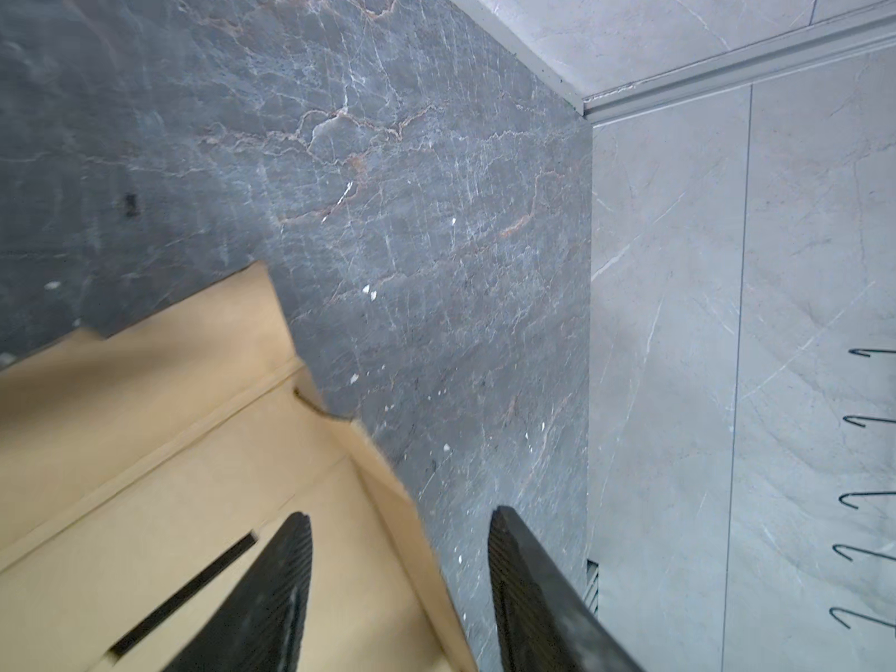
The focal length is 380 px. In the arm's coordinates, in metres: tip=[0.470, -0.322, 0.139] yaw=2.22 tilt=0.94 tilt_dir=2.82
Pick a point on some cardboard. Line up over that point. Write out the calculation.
Cardboard: at (61, 488)
Spot straight below the gripper: (216, 441)
Gap right in the picture ~ -0.053 m
Gap up in the picture ~ -0.005 m
Picture right, in the arm's axes = (cos(yaw), sin(yaw)) = (cos(2.22), sin(2.22)) = (-0.605, 0.797)
Picture up, in the arm's axes = (-sin(yaw), cos(yaw)) = (-0.797, -0.605)
Move = gap right * picture right + gap up * picture up = -0.053 * (-0.605, 0.797) + (-0.005) * (-0.797, -0.605) = (0.036, -0.039) m
New position = tip + move = (0.470, -0.322) + (0.036, -0.039) = (0.506, -0.361) m
Length of the move = sqrt(0.036**2 + (-0.039)**2) = 0.053 m
Already lined up (within 0.02 m)? 0.053 >= 0.02, so no
